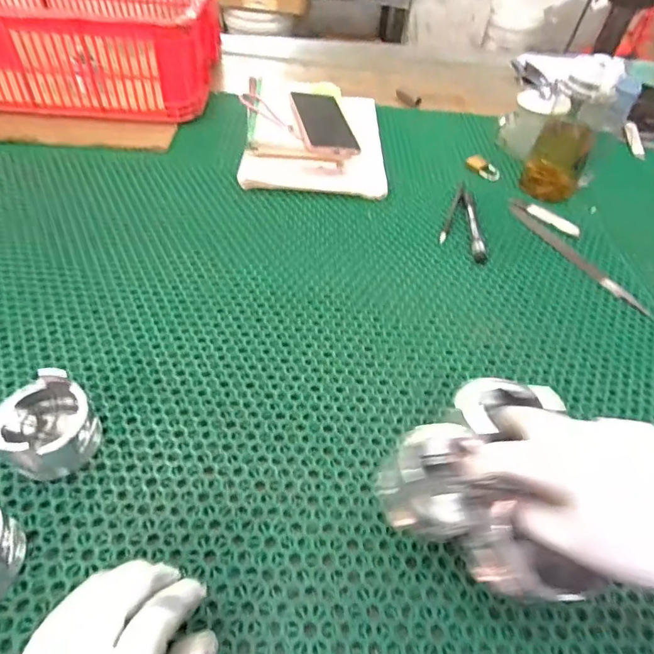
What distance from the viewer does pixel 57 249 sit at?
20.61 inches

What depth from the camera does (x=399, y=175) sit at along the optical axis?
681mm

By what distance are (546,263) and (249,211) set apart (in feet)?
1.270

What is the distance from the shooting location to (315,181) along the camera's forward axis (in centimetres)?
65.4

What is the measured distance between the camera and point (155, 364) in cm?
42.7

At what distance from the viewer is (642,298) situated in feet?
1.808

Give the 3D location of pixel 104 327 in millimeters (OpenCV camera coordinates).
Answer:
(-220, 1, 453)

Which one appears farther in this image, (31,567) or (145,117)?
(145,117)

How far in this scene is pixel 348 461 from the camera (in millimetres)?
375

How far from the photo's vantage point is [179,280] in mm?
505

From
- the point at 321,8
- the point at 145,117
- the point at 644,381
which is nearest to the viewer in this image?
the point at 644,381

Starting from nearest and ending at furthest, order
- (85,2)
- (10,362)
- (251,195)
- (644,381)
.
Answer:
(10,362), (644,381), (251,195), (85,2)

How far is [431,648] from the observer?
294 mm

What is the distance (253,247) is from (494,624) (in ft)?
1.432

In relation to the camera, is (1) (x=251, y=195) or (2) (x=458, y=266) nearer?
(2) (x=458, y=266)

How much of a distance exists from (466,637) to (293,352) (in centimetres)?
26.4

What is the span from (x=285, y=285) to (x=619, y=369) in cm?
35.8

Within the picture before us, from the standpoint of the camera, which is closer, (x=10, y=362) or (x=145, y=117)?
(x=10, y=362)

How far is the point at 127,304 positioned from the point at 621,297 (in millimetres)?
560

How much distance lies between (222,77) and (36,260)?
627 millimetres

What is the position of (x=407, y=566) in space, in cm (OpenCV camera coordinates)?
(5.7, 17.0, 32.5)

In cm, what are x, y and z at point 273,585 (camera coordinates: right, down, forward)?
(-3.6, 17.6, 31.1)

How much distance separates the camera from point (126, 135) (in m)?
0.693
